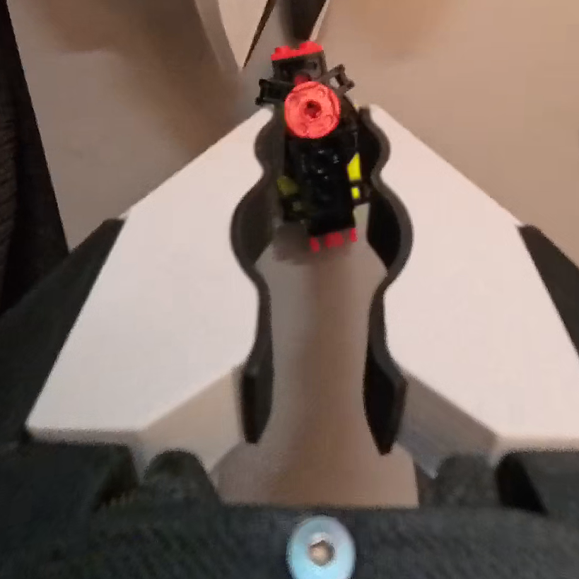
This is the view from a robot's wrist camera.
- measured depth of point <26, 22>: 0.170 m
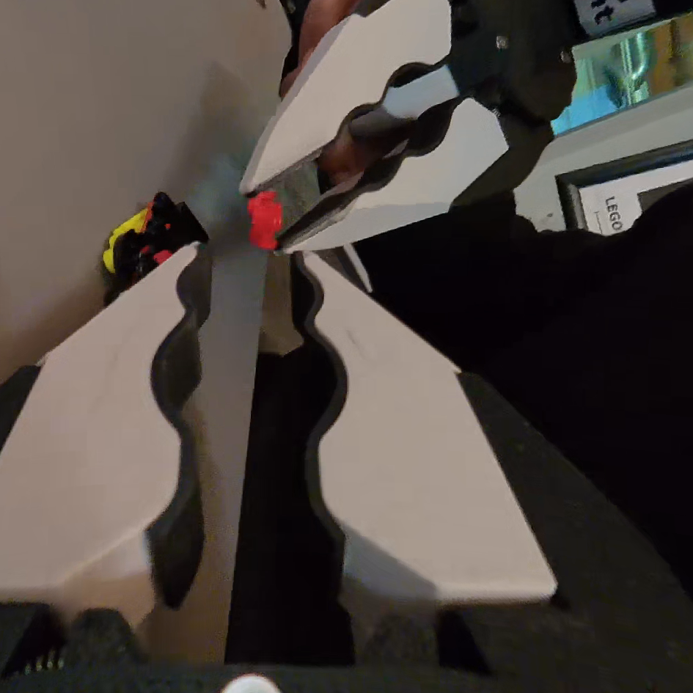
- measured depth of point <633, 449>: 0.240 m
